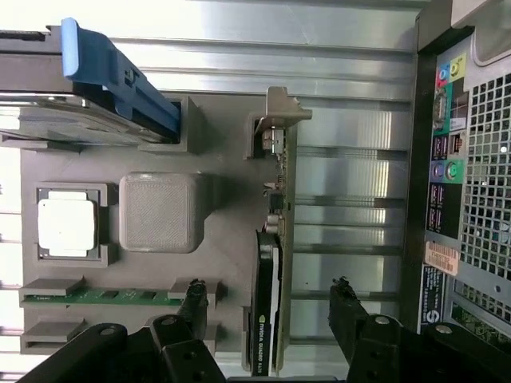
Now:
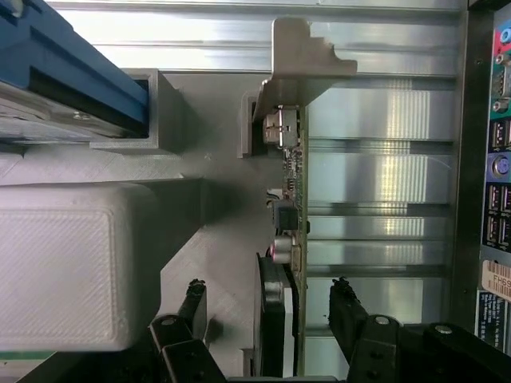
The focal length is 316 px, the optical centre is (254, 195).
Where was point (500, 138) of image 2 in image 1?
[439, 149]
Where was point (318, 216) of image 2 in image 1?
[304, 206]
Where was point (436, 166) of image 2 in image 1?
[395, 169]
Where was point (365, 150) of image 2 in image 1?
[341, 156]
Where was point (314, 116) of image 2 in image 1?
[302, 130]
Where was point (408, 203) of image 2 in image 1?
[374, 198]
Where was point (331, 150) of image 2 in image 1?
[315, 155]
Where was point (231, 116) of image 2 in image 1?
[238, 127]
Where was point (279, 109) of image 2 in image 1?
[272, 129]
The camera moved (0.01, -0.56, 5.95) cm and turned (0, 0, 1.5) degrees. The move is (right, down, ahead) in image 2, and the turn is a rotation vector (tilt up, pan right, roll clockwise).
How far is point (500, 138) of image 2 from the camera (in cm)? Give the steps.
Match in image 1: (439, 149)
Lens distortion: small
With the camera's turn undone = (439, 149) rotated by (0, 0, -1.5) degrees = (438, 144)
Shift in x = 438 - 500 = -62 px
Pixels from centre = 438 - 254 = 184 px
Depth = (focal length × move right - pixels from centre × move ahead) / shift = (316 × 0.01 - 184 × 5.95) / (-62) = (3.16 - 1094.8) / (-62) = -1091.64 / (-62) = 17.6 cm
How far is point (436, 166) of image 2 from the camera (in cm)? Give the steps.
Match in image 1: (395, 169)
Lens distortion: small
With the camera's turn undone = (395, 169) rotated by (0, 0, -1.5) degrees = (394, 165)
Shift in x = 394 - 436 = -42 px
Pixels from centre = 394 - 254 = 140 px
Depth = (focal length × move right - pixels from centre × move ahead) / shift = (316 × 0.01 - 140 × 5.95) / (-42) = (3.16 - 833) / (-42) = -829.84 / (-42) = 19.8 cm
